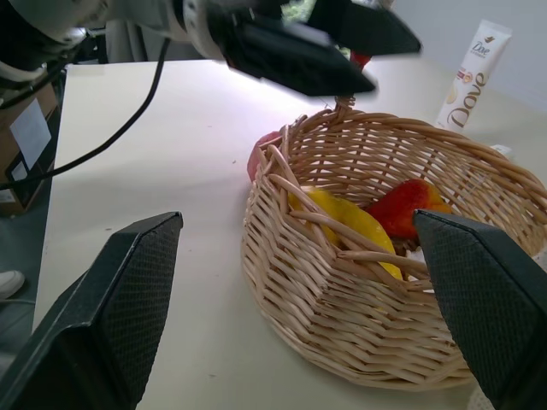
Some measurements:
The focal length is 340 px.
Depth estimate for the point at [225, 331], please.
~22.1 cm

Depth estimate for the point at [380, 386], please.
~18.9 cm

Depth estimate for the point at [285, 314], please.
~20.5 cm

